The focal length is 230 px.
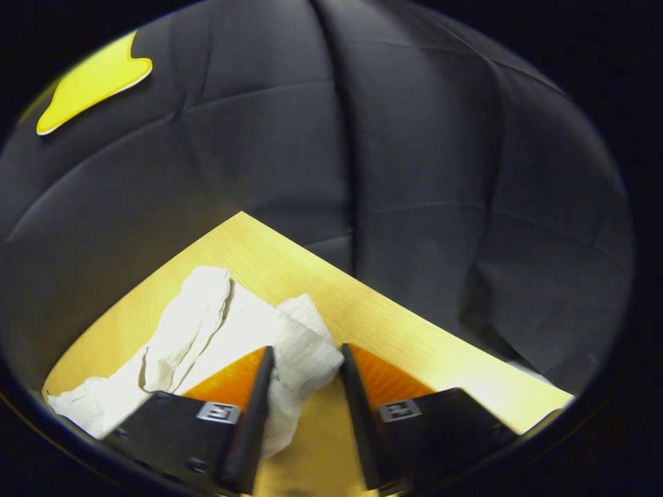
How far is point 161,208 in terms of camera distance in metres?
0.24

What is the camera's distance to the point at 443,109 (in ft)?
0.81

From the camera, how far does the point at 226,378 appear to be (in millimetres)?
81

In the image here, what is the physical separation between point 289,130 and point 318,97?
0.08 meters

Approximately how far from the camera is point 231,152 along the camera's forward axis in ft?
0.92

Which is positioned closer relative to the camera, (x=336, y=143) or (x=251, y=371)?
(x=251, y=371)

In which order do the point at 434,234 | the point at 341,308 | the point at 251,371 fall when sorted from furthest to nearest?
the point at 434,234 → the point at 341,308 → the point at 251,371

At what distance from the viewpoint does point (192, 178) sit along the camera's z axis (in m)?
0.26

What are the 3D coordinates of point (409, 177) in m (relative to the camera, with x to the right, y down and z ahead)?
(0.132, -0.132, 0.332)

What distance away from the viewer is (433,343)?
0.455ft

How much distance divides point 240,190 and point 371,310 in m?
0.28

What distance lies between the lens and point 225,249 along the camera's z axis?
27.5cm

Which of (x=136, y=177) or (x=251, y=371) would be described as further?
(x=136, y=177)

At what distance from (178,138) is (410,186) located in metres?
0.36

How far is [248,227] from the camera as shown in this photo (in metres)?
0.30

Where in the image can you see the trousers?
[244, 331]

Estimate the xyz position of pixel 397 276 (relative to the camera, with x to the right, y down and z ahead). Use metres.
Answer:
(0.135, 0.063, 0.430)

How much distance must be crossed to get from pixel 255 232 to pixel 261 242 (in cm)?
3.2
